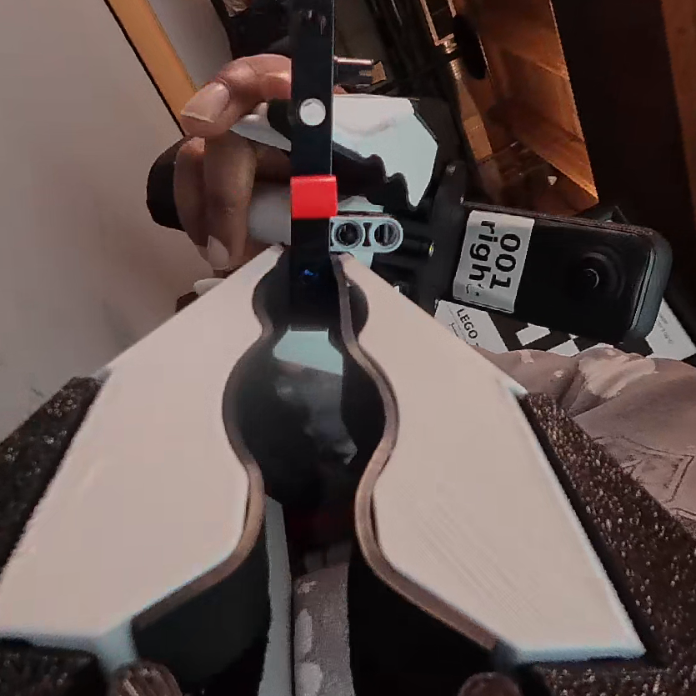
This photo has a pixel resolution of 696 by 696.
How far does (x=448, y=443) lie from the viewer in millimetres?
87

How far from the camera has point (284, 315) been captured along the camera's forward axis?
0.13m

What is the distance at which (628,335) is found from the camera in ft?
0.83

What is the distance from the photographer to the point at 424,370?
9.9cm

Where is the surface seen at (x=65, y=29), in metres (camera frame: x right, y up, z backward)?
(-0.185, 0.210, -0.424)

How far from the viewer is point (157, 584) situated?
6.8 centimetres

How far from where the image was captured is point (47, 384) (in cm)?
22.4

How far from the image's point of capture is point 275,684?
301 millimetres

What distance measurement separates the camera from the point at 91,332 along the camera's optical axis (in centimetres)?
27.5

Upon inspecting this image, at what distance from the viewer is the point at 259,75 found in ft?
0.71

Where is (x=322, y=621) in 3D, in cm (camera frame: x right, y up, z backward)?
(-1.4, -14.4, -36.2)
